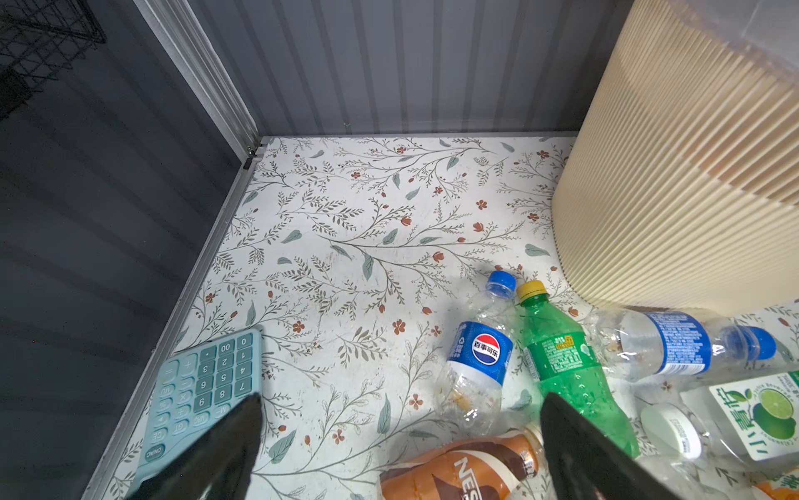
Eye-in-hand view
Input: Which item is farther from the fingertips of the robot's gripper, the calculator or the blue-labelled bottle at 472,373?
Output: the calculator
Input: Holding the gripper in place, does the green bottle at 559,353 have to shift left to align with it horizontally? Reply YES or NO.
Output: YES
Input: Moving 19 centimetres along the pointing direction, do the gripper's fingertips overshoot the green bottle at 559,353? Reply YES or NO.
Output: YES
